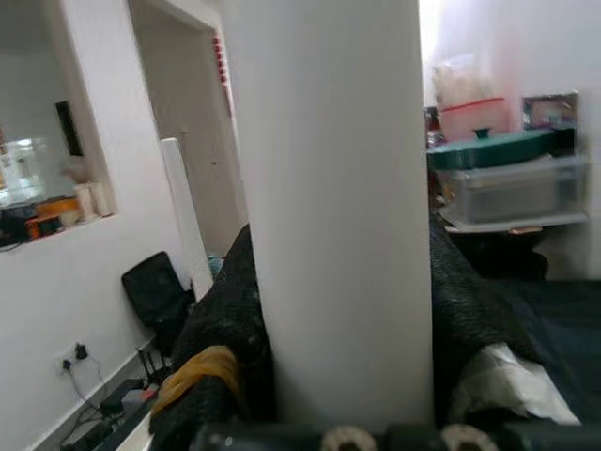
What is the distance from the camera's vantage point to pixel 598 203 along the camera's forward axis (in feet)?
2.60

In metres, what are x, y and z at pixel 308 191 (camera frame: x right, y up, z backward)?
(0.001, 0.005, -0.061)

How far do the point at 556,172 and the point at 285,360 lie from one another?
0.97 metres

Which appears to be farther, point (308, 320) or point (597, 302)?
point (597, 302)

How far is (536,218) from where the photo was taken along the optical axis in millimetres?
858

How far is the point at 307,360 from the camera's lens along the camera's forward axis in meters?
0.06

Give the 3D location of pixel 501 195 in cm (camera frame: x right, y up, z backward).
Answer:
(45.5, 5.8, -85.5)

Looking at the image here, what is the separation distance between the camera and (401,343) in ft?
0.19

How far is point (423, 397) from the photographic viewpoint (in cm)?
6.2

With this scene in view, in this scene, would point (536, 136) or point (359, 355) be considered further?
point (536, 136)

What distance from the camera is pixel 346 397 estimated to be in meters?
0.06

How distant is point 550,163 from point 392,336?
3.175 feet

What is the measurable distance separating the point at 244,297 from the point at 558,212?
987 mm

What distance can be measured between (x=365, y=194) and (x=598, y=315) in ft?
2.97

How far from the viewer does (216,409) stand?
0.06m

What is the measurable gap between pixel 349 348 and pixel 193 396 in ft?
0.09

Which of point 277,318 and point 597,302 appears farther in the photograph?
point 597,302

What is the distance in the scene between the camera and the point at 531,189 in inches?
33.30

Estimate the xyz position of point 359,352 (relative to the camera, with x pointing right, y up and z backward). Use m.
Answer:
(0.009, -0.019, -0.056)

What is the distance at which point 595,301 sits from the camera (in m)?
0.78
